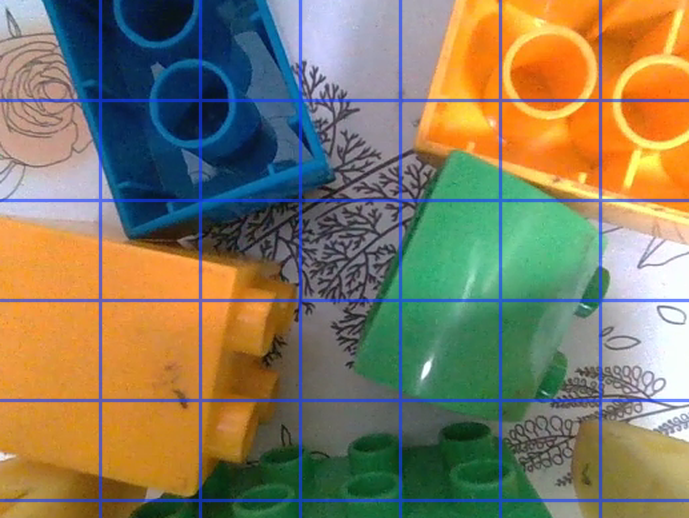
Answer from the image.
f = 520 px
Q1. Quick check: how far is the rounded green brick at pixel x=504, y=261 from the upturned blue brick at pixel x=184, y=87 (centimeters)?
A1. 5.5cm

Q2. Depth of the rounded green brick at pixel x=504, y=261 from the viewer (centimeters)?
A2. 6.8cm

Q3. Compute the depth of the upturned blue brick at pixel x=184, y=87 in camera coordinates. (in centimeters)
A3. 8.2cm

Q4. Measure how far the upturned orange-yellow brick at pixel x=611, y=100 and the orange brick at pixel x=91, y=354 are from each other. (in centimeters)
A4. 8.0cm

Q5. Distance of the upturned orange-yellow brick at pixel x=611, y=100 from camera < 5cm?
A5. no

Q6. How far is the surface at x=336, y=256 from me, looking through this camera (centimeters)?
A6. 9.8cm

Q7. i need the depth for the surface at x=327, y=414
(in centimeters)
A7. 9.9cm

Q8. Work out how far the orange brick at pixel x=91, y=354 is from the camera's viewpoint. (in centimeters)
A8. 6.9cm

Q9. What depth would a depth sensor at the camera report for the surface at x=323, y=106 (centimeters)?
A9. 9.8cm

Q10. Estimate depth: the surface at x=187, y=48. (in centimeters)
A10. 8.1cm

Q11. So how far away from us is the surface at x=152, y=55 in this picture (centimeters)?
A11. 8.3cm

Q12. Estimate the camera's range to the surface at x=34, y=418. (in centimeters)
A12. 7.1cm

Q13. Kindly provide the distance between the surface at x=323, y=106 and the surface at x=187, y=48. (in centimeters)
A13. 2.7cm

